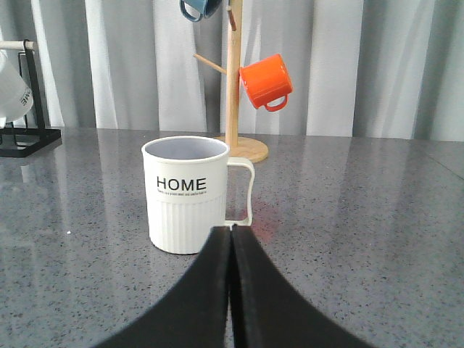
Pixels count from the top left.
Prompt: you're the gripper. is the ribbed cream cup at [190, 193] less than 0.11m from your fingertips?
Response: no

